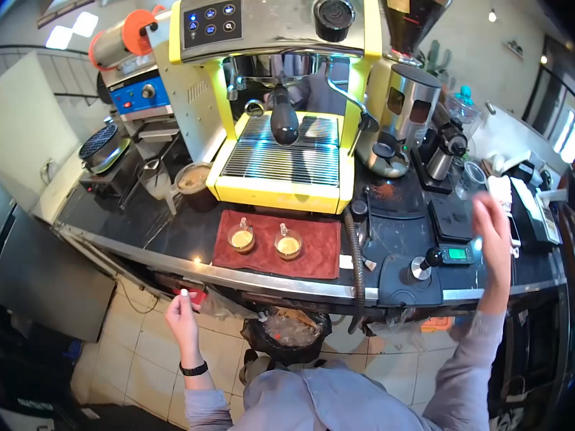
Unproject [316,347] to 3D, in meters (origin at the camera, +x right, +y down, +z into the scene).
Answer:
(0.148, 0.643, 0.941)

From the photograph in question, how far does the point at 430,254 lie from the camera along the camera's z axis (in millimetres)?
384

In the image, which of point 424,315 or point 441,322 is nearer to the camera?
point 424,315

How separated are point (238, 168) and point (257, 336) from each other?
34.14 inches

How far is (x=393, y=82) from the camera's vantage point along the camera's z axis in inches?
14.58

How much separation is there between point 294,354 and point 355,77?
1.073 metres

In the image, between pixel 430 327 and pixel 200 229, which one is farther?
pixel 430 327

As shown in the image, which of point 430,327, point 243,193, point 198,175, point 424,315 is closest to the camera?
point 243,193

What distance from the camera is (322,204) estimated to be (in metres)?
0.430

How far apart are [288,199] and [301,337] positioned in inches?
28.09

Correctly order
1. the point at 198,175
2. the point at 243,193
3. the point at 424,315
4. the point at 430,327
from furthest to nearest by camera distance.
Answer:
the point at 430,327, the point at 424,315, the point at 198,175, the point at 243,193

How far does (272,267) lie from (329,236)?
5.84 inches

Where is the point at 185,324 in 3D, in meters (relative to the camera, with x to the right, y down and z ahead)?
(-0.182, 0.199, 0.335)

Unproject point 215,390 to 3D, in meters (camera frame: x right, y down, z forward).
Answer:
(-0.135, 0.347, 0.317)

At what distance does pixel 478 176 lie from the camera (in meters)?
0.531

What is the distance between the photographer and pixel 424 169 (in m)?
0.613

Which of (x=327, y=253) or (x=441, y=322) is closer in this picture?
(x=327, y=253)

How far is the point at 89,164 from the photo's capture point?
1.634 feet

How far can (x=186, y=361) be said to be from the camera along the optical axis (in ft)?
1.034

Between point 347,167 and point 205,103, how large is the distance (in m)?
0.441

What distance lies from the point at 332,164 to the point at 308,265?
22.3 cm

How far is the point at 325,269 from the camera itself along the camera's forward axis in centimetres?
45.8

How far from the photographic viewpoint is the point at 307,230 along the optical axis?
1.696ft
